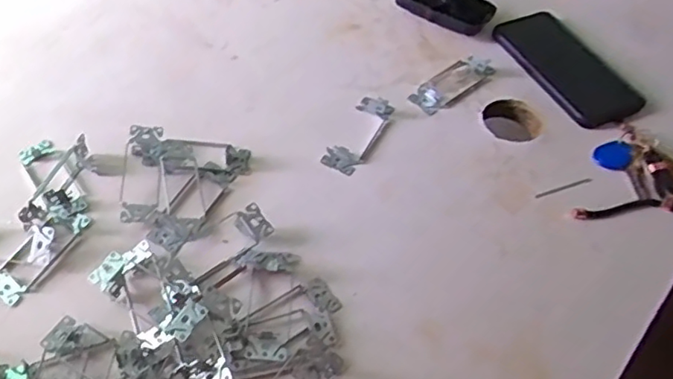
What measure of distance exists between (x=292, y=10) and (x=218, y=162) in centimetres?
25.3

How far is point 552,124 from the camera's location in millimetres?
625

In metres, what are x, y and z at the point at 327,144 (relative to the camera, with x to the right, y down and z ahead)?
(-0.011, -0.045, 0.583)

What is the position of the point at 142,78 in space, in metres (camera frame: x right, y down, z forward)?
(-0.216, -0.124, 0.616)

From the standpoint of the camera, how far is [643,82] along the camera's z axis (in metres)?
0.667

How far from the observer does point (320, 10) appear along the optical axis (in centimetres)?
72.1

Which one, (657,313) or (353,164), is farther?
(353,164)

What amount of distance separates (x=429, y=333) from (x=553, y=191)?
188 mm

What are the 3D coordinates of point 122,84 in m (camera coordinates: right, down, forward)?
(-0.236, -0.116, 0.606)

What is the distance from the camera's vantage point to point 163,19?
0.664 metres

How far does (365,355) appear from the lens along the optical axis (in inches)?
18.08

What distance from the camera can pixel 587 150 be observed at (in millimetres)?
604

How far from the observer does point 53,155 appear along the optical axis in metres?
0.546

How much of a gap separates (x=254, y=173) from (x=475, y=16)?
31.1 centimetres

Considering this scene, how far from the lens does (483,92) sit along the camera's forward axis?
2.095ft

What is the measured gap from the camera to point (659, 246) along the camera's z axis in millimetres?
528

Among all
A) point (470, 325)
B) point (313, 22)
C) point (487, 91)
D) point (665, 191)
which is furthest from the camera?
point (313, 22)

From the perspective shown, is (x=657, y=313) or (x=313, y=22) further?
(x=313, y=22)

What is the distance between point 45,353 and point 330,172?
0.307 meters

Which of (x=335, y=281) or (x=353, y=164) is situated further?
(x=353, y=164)

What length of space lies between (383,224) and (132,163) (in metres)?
0.250

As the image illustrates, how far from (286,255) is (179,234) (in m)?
0.100

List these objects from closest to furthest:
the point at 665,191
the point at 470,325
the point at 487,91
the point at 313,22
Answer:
the point at 470,325
the point at 665,191
the point at 487,91
the point at 313,22
